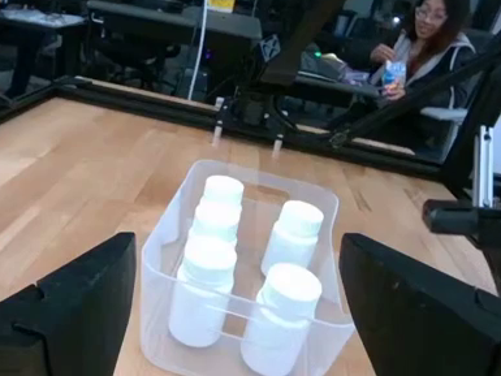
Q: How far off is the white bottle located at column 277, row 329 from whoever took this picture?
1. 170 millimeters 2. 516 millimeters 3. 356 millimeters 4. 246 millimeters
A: 4.
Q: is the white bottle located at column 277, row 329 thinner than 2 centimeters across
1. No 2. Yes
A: 1.
